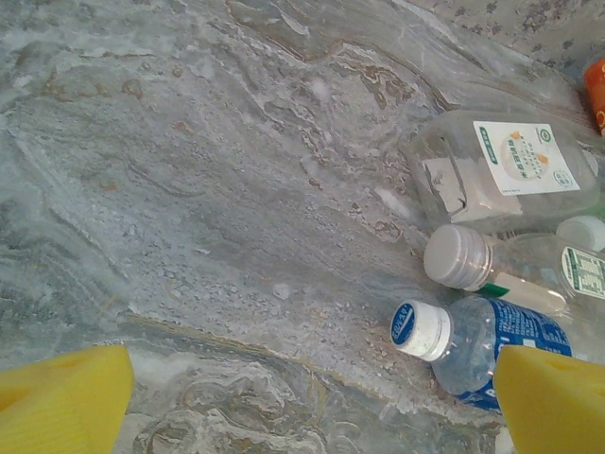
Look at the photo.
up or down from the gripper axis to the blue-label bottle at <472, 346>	down
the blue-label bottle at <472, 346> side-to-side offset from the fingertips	8.8 cm right
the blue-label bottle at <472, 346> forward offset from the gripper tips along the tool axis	8.7 cm
